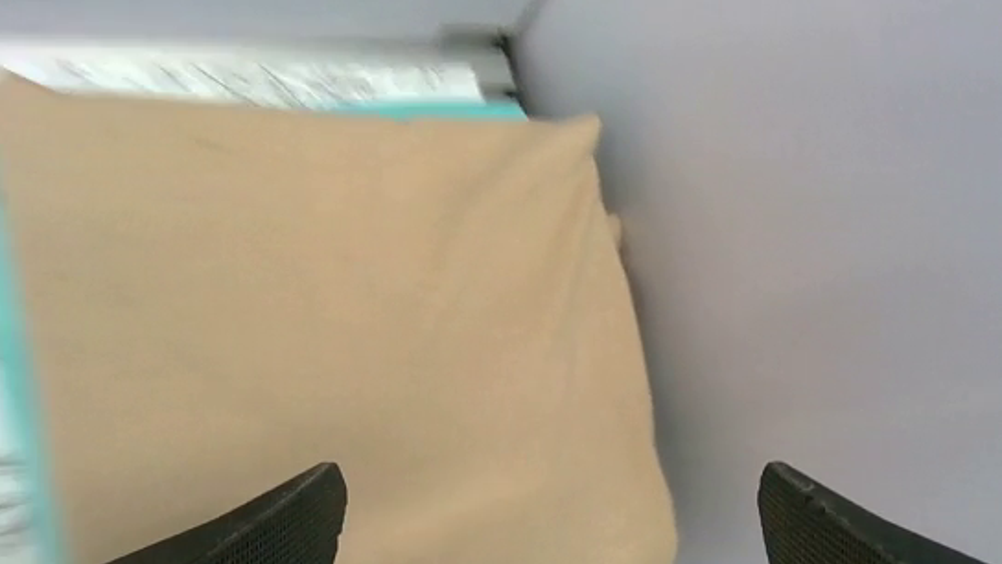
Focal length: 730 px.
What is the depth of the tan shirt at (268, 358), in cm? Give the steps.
Real span ≈ 22.9 cm
Edges: (38, 403), (629, 288)
Apparent span = √((629 - 38)² + (403 - 288)²) = 602 px
Distance = focal length · real span / apparent span = 730 · 22.9 / 602 = 27.8 cm
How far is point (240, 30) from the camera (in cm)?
32.0
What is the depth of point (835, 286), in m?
0.269
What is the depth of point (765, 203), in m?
0.287
